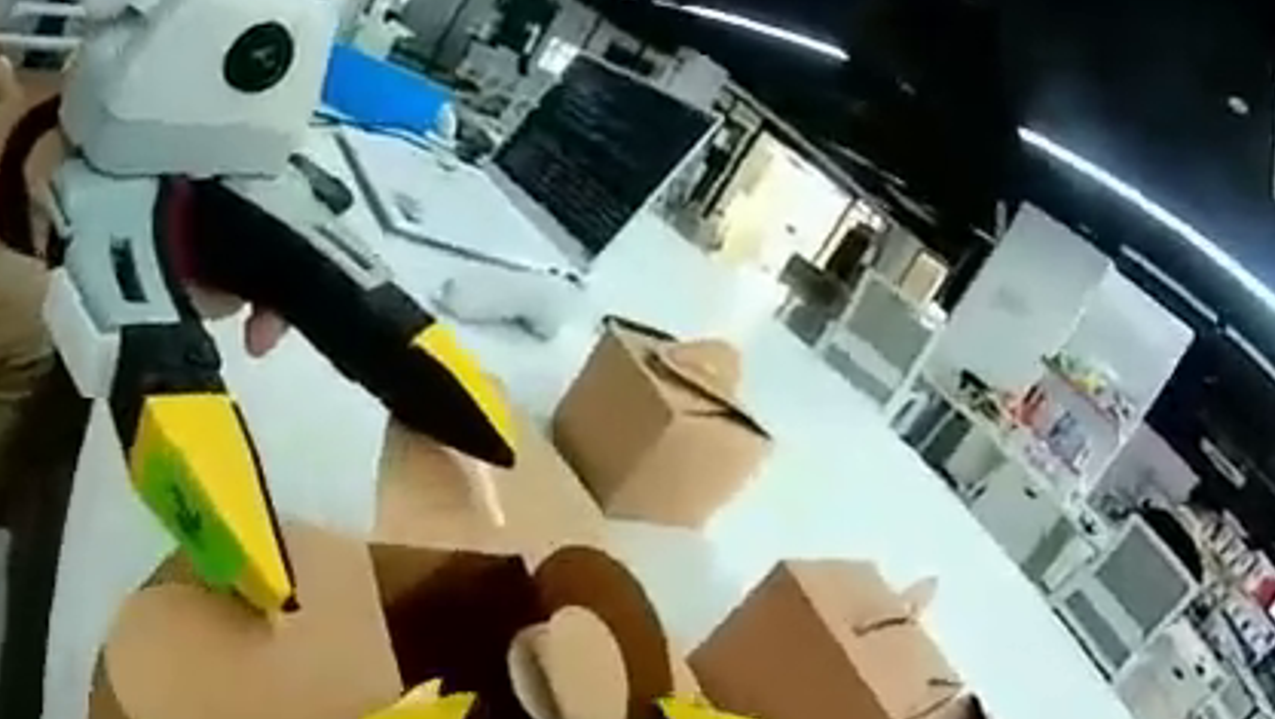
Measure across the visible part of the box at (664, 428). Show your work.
Actual span ≈ 12.8 cm
Edge pixels: (579, 377), (747, 477)
Span in pixels = √((747 - 579)² + (477 - 377)²) = 196 px
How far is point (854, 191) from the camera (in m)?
4.914
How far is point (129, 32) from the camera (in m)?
0.124
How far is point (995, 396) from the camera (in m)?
3.115
